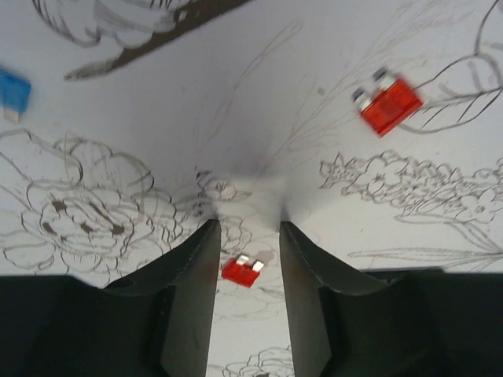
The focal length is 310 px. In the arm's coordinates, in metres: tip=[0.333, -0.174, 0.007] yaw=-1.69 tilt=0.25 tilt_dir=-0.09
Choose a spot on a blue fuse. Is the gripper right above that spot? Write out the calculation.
Blue fuse: at (14, 88)
Spot straight below the gripper: (239, 223)
Offset right in the picture ≈ -0.080 m
Offset up in the picture ≈ 0.068 m
Picture right, in the arm's axes = (cos(yaw), sin(yaw)) = (cos(-1.69), sin(-1.69)) = (-0.119, -0.993)
Picture up, in the arm's axes = (-sin(yaw), cos(yaw)) = (0.993, -0.119)
Move = offset right × picture right + offset up × picture up = -0.080 × (-0.119, -0.993) + 0.068 × (0.993, -0.119) = (0.077, 0.071) m
Goal = tip + move = (0.333, -0.174) + (0.077, 0.071) = (0.410, -0.103) m
Length of the move = √(0.077² + 0.071²) = 0.105 m
Lined up (within 0.02 m)? 0.105 ≥ 0.02, so no
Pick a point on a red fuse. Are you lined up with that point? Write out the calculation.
Red fuse: at (238, 271)
Spot straight below the gripper: (239, 223)
Offset right in the picture ≈ -0.001 m
Offset up in the picture ≈ -0.034 m
Picture right, in the arm's axes = (cos(yaw), sin(yaw)) = (cos(-1.69), sin(-1.69)) = (-0.119, -0.993)
Picture up, in the arm's axes = (-sin(yaw), cos(yaw)) = (0.993, -0.119)
Move = offset right × picture right + offset up × picture up = -0.001 × (-0.119, -0.993) + (-0.034) × (0.993, -0.119) = (-0.034, 0.005) m
Goal = tip + move = (0.333, -0.174) + (-0.034, 0.005) = (0.299, -0.169) m
Length of the move = √((-0.034)² + 0.005²) = 0.034 m
Lined up (within 0.02 m)? 0.034 ≥ 0.02, so no
